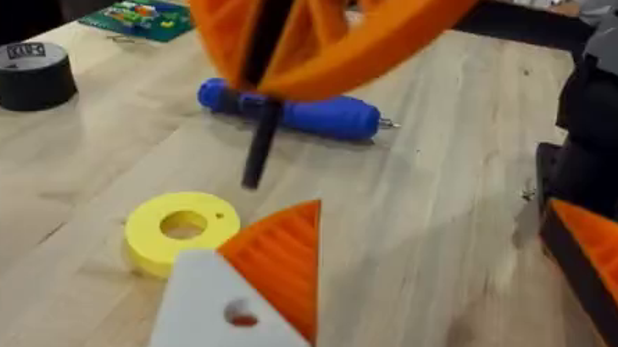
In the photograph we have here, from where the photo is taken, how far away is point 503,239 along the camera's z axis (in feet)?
1.47

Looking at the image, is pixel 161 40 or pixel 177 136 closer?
pixel 177 136

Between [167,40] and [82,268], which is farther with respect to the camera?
[167,40]

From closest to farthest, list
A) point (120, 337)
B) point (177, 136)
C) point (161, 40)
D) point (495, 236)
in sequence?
1. point (120, 337)
2. point (495, 236)
3. point (177, 136)
4. point (161, 40)

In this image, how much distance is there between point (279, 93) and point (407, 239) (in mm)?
353

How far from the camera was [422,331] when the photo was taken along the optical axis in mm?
354

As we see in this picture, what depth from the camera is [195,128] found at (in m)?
0.56

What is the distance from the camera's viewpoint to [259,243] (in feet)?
0.56

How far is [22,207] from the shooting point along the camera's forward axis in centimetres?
42.8

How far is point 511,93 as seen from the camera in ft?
2.35

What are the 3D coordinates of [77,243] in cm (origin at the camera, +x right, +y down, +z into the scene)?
(-18.3, 5.6, 39.8)

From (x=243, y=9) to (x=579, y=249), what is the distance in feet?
0.52

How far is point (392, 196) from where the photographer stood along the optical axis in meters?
0.49

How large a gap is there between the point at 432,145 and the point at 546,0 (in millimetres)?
1271

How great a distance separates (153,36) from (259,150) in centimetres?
72.3

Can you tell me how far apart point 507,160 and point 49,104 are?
516 millimetres

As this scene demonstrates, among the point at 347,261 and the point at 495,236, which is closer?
the point at 347,261

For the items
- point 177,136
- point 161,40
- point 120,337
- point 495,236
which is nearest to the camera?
point 120,337

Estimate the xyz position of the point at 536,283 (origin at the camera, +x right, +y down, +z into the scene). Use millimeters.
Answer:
(183, 89, 404)

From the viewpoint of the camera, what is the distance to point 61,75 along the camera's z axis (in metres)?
0.57

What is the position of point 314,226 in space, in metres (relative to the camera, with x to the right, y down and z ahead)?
(0.002, 0.019, 0.177)

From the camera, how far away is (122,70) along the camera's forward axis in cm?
67.2

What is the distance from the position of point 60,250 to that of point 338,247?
0.22 m
